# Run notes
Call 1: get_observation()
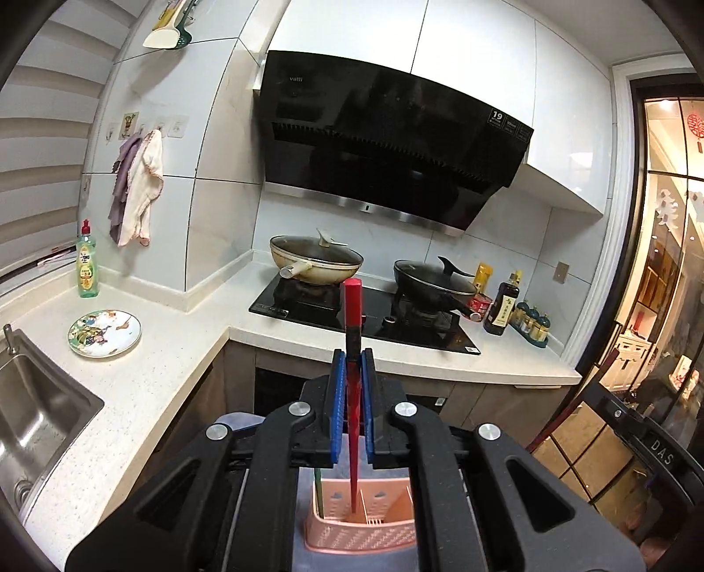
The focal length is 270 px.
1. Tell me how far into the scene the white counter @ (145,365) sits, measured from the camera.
approximately 0.410m
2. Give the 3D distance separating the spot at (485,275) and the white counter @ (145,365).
approximately 1.344m
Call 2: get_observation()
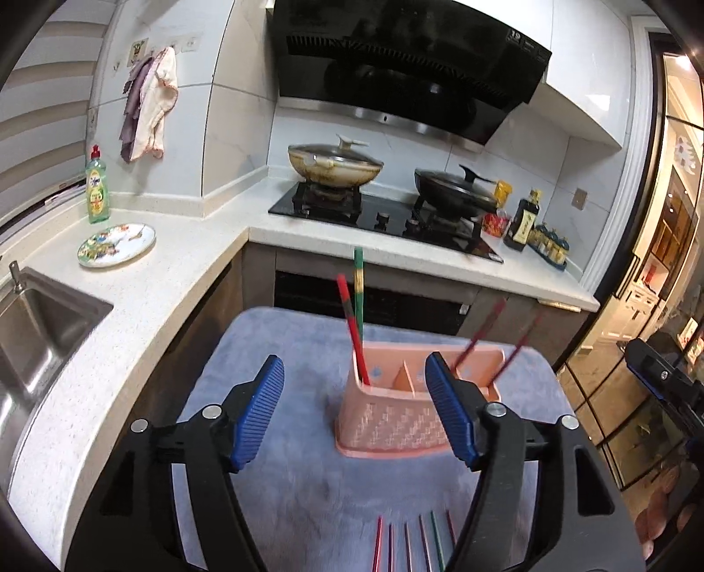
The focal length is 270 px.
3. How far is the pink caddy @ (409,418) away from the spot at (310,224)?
approximately 0.587m
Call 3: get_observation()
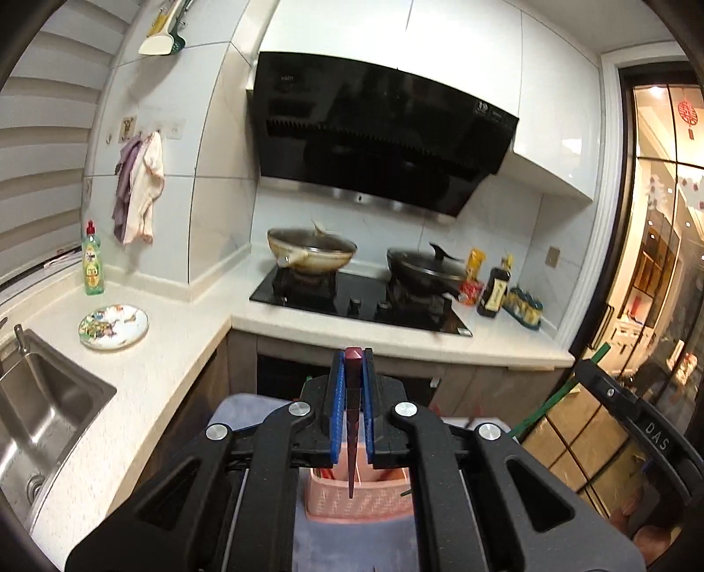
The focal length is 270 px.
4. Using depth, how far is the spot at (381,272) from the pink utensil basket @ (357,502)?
approximately 1.065m
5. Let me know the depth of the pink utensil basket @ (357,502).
approximately 0.273m
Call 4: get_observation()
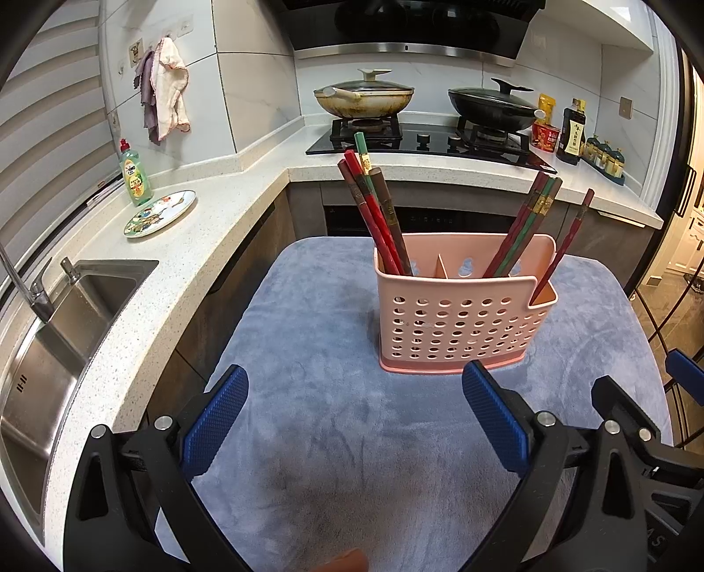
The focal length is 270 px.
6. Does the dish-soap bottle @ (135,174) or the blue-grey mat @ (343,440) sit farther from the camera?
the dish-soap bottle
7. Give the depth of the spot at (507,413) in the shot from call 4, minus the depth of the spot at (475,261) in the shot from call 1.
-1.164m
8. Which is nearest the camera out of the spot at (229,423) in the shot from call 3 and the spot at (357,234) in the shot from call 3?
the spot at (229,423) in the shot from call 3
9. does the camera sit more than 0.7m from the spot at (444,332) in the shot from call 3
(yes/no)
yes
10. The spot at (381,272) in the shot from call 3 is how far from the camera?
approximately 1.271m
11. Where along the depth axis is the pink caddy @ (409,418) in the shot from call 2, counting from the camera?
approximately 0.244m
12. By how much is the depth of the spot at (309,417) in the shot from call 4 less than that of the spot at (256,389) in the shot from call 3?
0.550m
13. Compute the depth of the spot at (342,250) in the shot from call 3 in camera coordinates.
approximately 0.898m
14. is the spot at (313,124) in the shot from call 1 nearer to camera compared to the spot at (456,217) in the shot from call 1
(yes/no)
yes
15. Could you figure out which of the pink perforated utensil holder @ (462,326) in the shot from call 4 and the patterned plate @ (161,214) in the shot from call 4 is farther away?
the patterned plate
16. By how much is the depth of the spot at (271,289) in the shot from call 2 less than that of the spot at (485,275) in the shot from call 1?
0.452m
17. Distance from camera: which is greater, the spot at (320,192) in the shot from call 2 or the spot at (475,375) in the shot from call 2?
the spot at (320,192) in the shot from call 2
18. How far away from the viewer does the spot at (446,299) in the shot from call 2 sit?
approximately 0.768m
